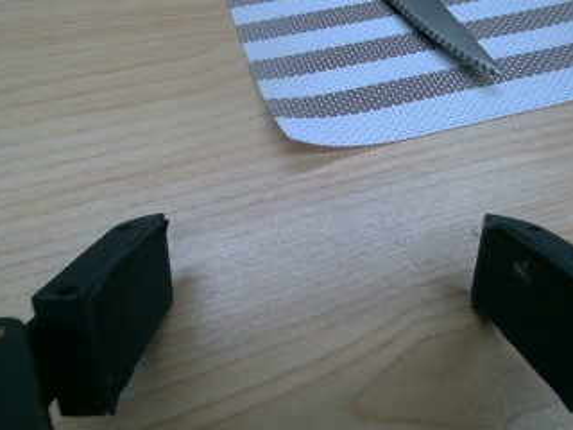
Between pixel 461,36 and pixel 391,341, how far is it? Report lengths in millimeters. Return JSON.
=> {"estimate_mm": 114}
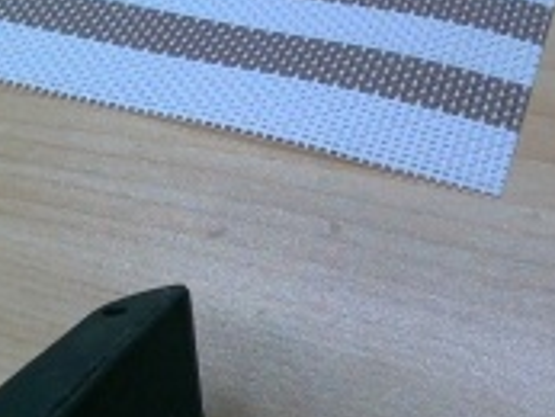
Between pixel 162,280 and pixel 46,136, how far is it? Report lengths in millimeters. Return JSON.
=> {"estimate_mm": 40}
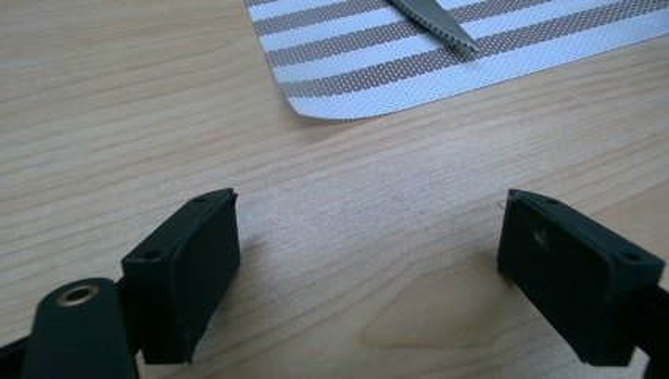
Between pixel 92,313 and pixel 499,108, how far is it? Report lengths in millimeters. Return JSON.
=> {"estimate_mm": 138}
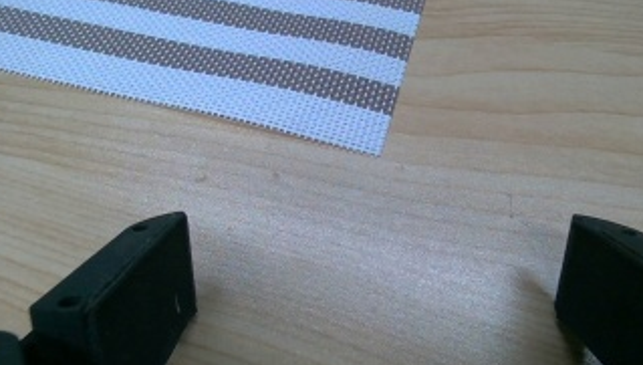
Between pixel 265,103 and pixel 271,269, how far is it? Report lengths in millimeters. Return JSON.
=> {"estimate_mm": 52}
